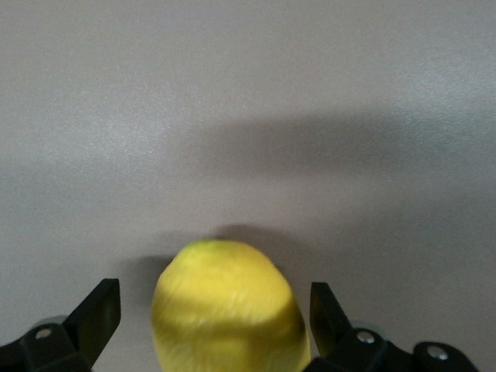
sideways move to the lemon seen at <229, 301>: 8 mm right
